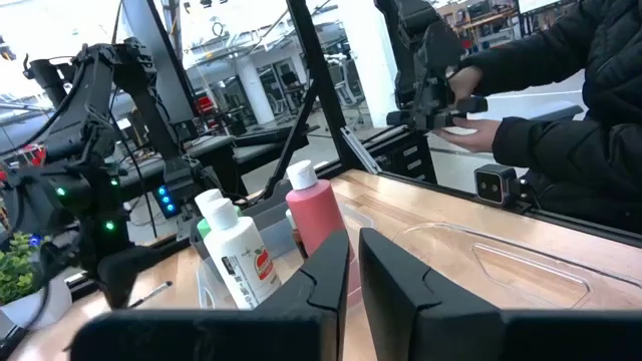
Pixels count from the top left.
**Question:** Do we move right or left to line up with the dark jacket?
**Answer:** right

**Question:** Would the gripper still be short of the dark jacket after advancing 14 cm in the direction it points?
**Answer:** yes

